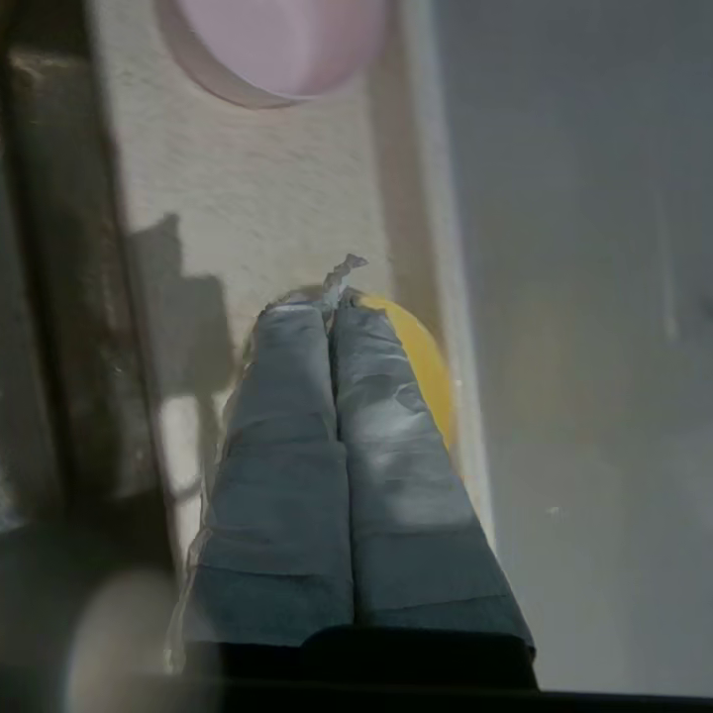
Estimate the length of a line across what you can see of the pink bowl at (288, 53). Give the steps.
Real size ≈ 10.2 cm
Opposite edges: (173, 53), (376, 53)
Size in pixels = 376 − 173 = 203 px
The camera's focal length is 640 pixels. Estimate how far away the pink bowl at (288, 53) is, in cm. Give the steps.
Distance = focal length × real size / size in pixels = 640 × 10.2 / 203 = 32.2 cm
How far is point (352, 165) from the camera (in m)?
0.370
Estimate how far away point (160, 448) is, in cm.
32.7
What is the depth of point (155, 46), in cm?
31.7
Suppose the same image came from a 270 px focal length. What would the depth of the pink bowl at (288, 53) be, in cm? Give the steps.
Distance = focal length × real size / size in pixels = 270 × 10.2 / 203 = 13.6 cm
